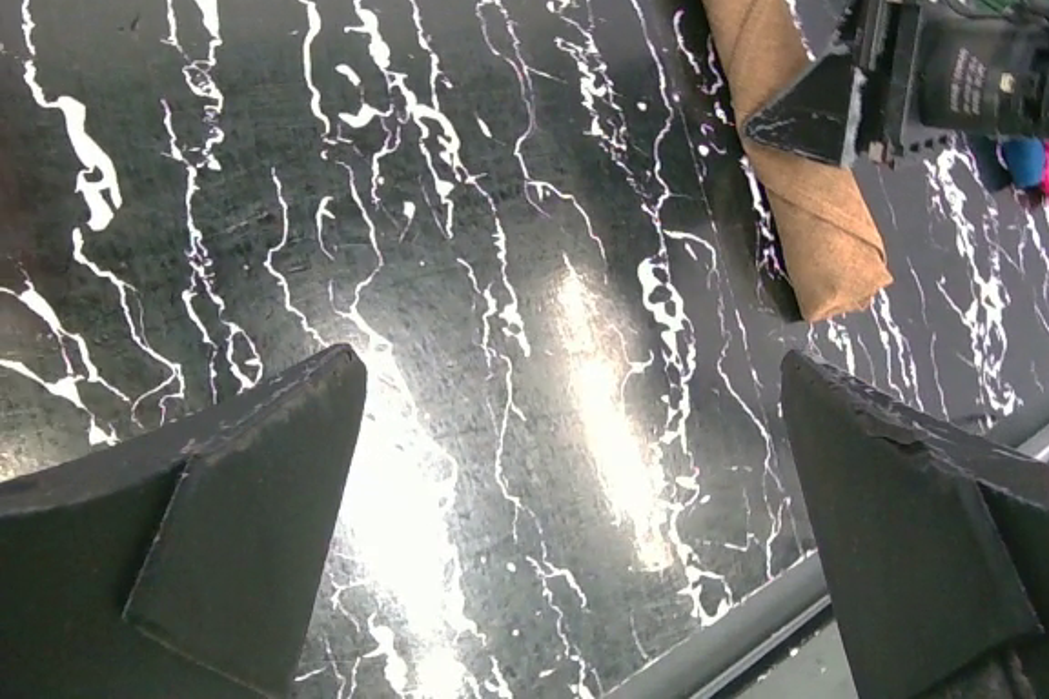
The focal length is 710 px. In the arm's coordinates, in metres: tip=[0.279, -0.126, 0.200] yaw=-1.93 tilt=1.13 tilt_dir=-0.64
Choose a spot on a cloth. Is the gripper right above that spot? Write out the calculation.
Cloth: at (831, 243)
Where the gripper would land: (358, 379)
Gap right in the image ≈ 0.257 m
Gap up in the image ≈ 0.086 m
Image right, in the arm's axes = (cos(yaw), sin(yaw)) = (cos(-1.93), sin(-1.93)) = (-0.352, -0.936)
Image up, in the arm's axes = (-sin(yaw), cos(yaw)) = (0.936, -0.352)
Move = gap right * image right + gap up * image up = 0.257 * (-0.352, -0.936) + 0.086 * (0.936, -0.352) = (-0.010, -0.271) m
Goal = tip + move = (0.279, -0.126) + (-0.010, -0.271) = (0.269, -0.397) m
Length of the move = sqrt((-0.010)^2 + (-0.271)^2) = 0.271 m
Lined up (within 0.02 m)? 0.271 >= 0.02, so no
